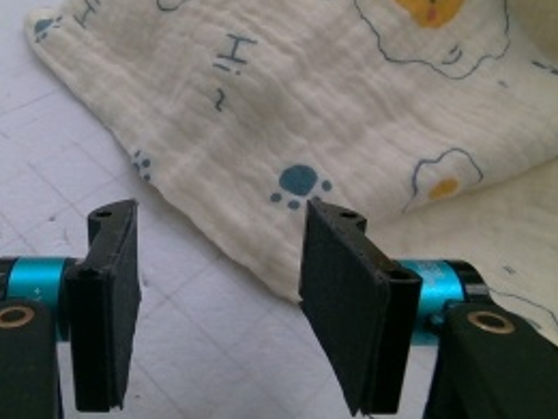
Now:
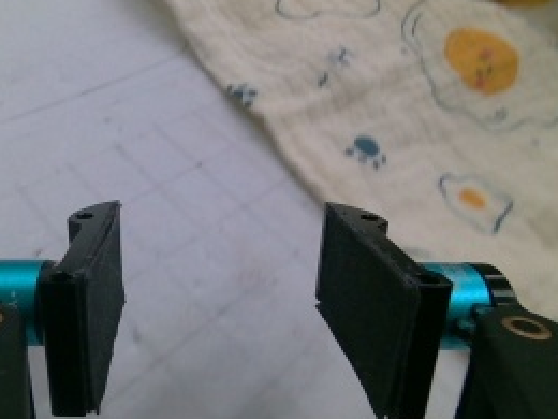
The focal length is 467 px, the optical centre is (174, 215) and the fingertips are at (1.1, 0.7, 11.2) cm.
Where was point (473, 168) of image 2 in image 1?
[449, 140]
